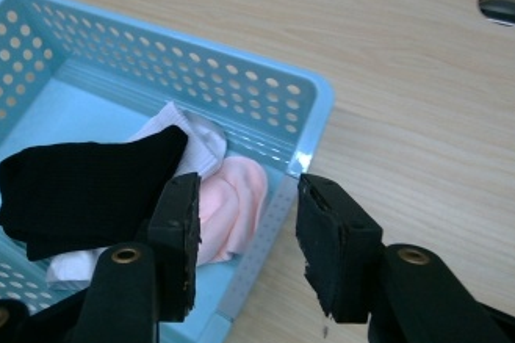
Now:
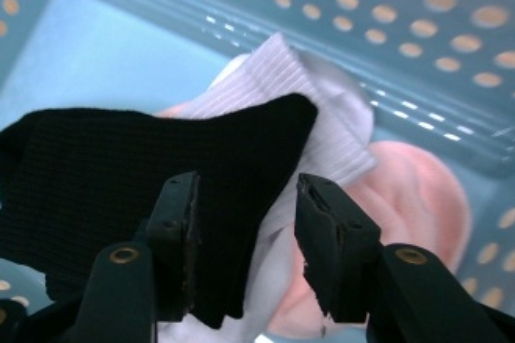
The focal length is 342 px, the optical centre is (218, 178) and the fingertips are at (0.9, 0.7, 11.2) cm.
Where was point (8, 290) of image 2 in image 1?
out of view
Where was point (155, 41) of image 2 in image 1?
[107, 108]
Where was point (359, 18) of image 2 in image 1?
[212, 94]
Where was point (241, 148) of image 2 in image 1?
[149, 156]
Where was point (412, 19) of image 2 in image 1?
[231, 93]
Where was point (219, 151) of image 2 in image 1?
[137, 158]
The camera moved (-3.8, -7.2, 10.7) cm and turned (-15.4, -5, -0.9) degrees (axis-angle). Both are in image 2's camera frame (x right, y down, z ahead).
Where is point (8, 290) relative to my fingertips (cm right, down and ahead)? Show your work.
In image 1: out of view, so can't triangulate
Depth ≈ 17.9 cm
Right of the camera ≈ -11.1 cm
Down from the camera ≈ 6.0 cm
Offset = (right, down, depth) − fingertips = (-11.1, 6.0, 17.9) − (0.9, 0.7, 11.2) = (-12.0, 5.3, 6.7) cm
Is that point where the fingertips would close? no
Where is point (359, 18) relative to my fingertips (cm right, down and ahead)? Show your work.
In image 1: (212, 94)
Lens distortion: small
Without the rotation = (212, 94) rotated by (15.4, 5, 0.9) degrees = (245, -13)
Disparity in x = 245 − 359 = -114 px
Pixels from centre = 245 − 218 = 27 px
Depth = (focal length × move right − pixels from centre × move ahead) ÷ disparity = (342 × (-3.8) − 27 × 10.7) ÷ (-114) = (-1299.6 − 288.9) ÷ (-114) = -1588.5 ÷ (-114) = 13.9 cm
Right of the camera = (x − centre x) × depth ÷ focal length = (359 − 218) × 13.9 ÷ 342 = 5.7 cm
Down from the camera = (y − centre y) × depth ÷ focal length = (18 − 178) × 13.9 ÷ 342 = -6.5 cm
Offset = (right, down, depth) − fingertips = (5.7, -6.5, 13.9) − (0.9, 0.7, 11.2) = (4.8, -7.2, 2.7) cm
Is that point where the fingertips would close? no
